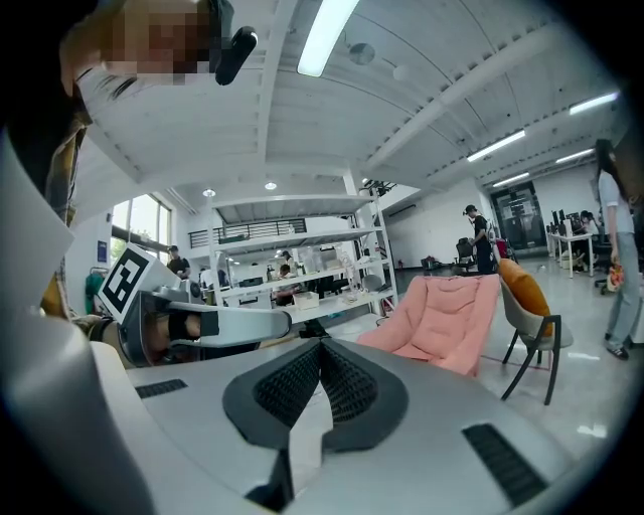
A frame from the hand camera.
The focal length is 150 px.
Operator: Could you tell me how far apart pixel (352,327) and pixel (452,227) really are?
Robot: About 448.9 centimeters apart.
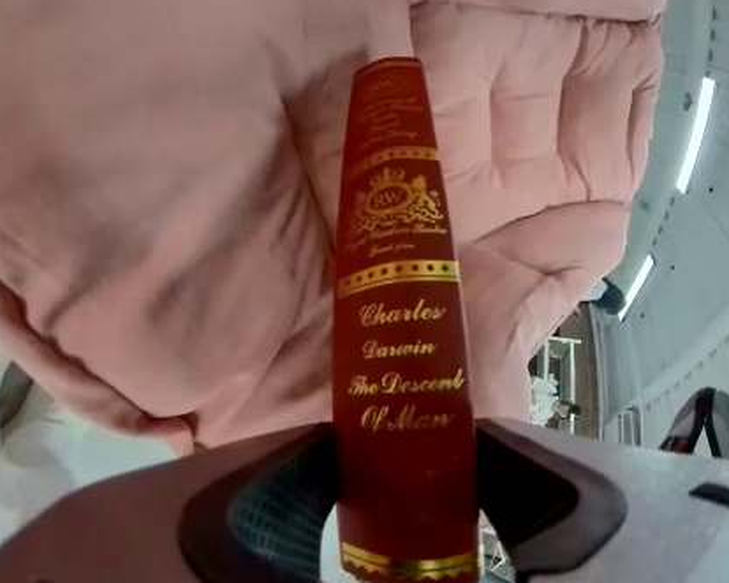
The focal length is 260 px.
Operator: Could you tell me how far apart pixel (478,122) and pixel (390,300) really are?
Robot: About 36.0 centimeters apart.
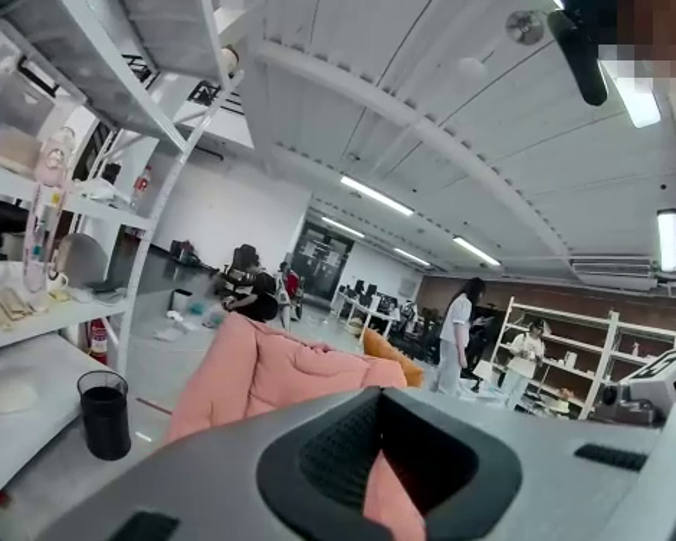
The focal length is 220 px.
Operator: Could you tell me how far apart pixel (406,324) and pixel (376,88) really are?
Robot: About 404.0 centimeters apart.
